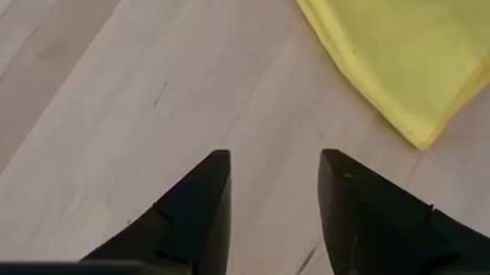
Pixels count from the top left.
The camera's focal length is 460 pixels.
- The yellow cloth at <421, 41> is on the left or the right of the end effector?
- Right.
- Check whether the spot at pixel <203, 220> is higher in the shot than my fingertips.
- No.
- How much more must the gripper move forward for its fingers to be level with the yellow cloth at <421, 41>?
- 276 millimeters.
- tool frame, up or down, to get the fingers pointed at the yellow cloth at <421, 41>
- Down.
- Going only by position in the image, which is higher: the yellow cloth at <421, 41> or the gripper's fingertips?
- The yellow cloth at <421, 41>.
